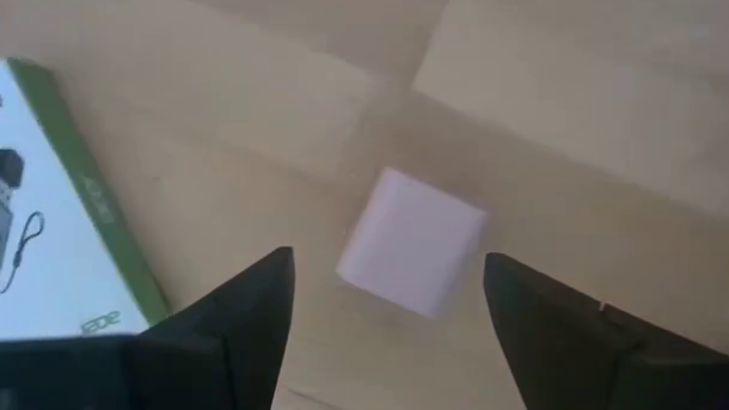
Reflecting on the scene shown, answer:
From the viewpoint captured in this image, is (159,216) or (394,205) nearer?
(394,205)

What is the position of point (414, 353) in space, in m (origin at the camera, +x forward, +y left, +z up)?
(0.170, -0.022, -0.065)

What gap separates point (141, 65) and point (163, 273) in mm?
87

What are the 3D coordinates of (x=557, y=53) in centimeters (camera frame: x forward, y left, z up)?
(14.2, -7.2, 5.6)

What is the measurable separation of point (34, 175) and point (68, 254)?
33 mm

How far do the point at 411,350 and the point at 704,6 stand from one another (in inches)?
6.76

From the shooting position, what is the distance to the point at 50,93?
0.150m

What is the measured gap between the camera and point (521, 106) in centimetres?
14.7

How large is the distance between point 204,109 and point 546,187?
0.456 feet

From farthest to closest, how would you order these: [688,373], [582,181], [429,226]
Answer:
1. [582,181]
2. [429,226]
3. [688,373]

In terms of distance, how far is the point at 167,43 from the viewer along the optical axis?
0.488 ft

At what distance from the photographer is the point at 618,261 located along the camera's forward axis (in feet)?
0.514

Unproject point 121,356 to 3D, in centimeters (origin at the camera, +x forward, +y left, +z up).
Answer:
(3.5, 2.2, -1.4)

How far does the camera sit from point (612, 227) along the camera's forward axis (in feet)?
0.506

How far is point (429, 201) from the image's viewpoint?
129 millimetres

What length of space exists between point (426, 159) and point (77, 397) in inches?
5.21

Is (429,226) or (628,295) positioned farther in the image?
(628,295)

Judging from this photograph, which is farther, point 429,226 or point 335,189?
point 335,189

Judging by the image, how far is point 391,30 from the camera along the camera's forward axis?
14.4 centimetres

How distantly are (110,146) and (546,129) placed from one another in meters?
0.175

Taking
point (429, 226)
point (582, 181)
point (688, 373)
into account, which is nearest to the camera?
point (688, 373)

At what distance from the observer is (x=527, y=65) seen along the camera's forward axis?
143mm

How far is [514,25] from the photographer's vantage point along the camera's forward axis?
0.141m
